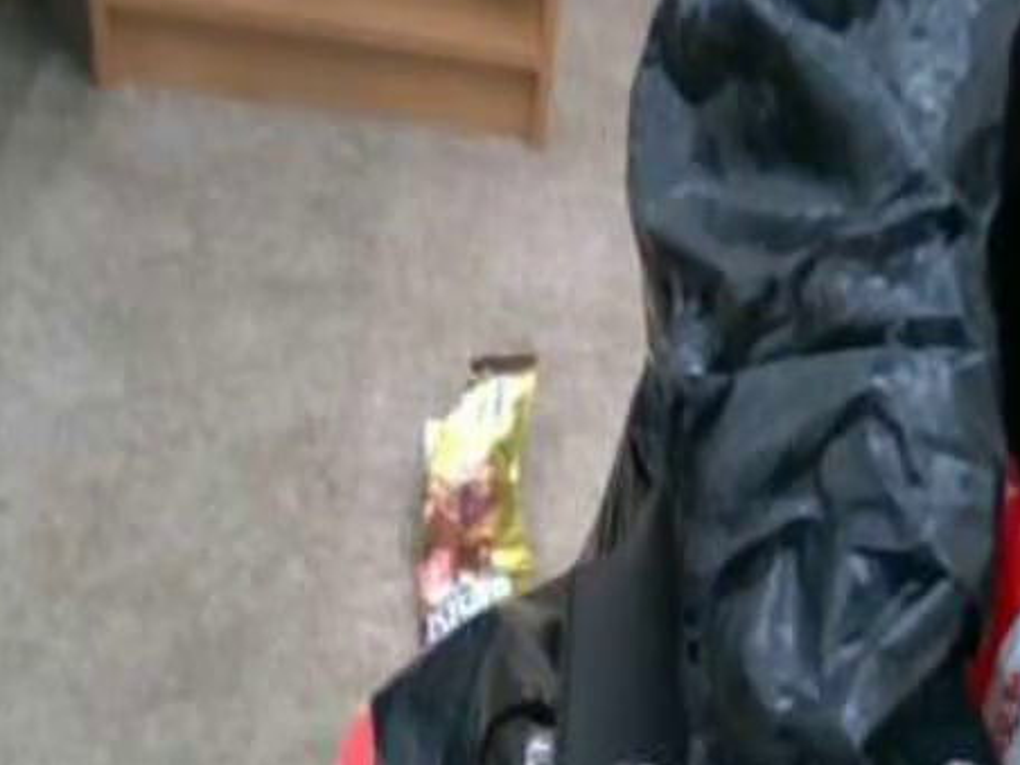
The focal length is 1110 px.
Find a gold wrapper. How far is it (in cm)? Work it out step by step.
Location: (479, 499)
Edges: (421, 498), (527, 499)
Apparent span = sqrt((527 - 421)**2 + (499 - 498)**2) = 106 px
Real span ~ 6.7 cm
Distance from the camera = focal length * real span / apparent span = 1110 * 6.7 / 106 = 70.2 cm
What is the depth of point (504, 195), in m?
0.937
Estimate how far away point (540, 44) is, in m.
0.964
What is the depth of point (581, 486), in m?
0.745
